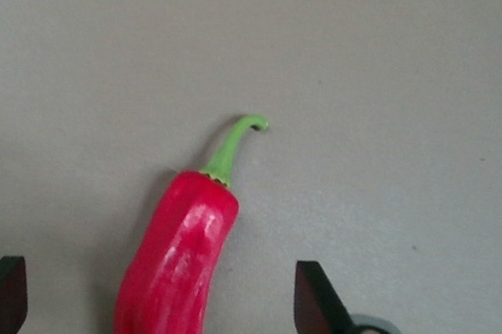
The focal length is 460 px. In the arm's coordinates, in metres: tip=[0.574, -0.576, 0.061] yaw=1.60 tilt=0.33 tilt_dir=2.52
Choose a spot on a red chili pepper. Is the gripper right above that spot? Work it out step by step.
Red chili pepper: at (160, 304)
Spot straight below the gripper: (152, 273)
Error right in the image ≈ 0.004 m
Error up in the image ≈ -0.012 m
Image right, in the arm's axes = (cos(yaw), sin(yaw)) = (cos(1.60), sin(1.60)) = (-0.029, 1.000)
Image up, in the arm's axes = (-sin(yaw), cos(yaw)) = (-1.000, -0.029)
Move = error right × image right + error up × image up = 0.004 × (-0.029, 1.000) + (-0.012) × (-1.000, -0.029) = (0.012, 0.004) m
Target = tip + move = (0.574, -0.576) + (0.012, 0.004) = (0.586, -0.572) m
Length of the move = √(0.012² + 0.004²) = 0.013 m
Lined up (within 0.02 m)? 0.013 < 0.02, so yes
